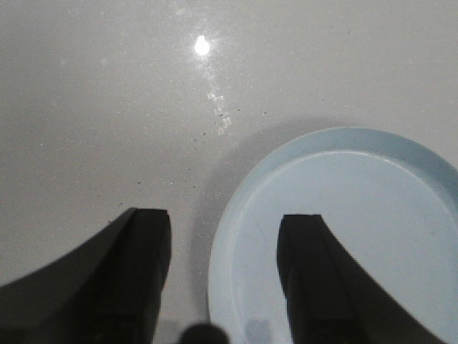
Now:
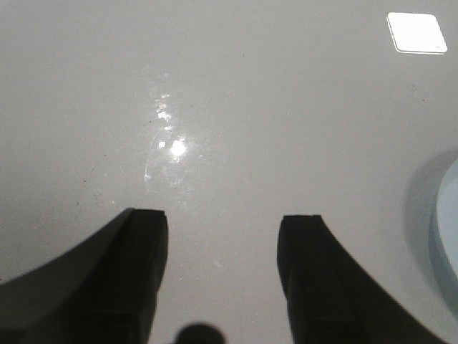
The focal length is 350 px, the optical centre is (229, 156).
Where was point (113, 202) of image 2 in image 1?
hidden
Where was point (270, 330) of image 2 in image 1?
out of view
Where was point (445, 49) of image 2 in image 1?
out of view
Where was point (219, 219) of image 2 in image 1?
hidden
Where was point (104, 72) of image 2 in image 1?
[142, 36]
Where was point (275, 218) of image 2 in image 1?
hidden
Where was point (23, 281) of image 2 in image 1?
on the gripper
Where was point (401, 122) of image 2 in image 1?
out of view
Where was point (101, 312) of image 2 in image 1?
on the gripper
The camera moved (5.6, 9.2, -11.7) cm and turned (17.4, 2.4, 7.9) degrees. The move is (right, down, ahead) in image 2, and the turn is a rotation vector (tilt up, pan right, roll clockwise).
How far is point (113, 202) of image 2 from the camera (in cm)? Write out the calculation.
In image 1: hidden, so can't triangulate
Estimated depth ≈ 30.3 cm
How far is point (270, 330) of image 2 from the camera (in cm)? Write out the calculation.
In image 1: out of view, so can't triangulate
Estimated depth ≈ 26.4 cm
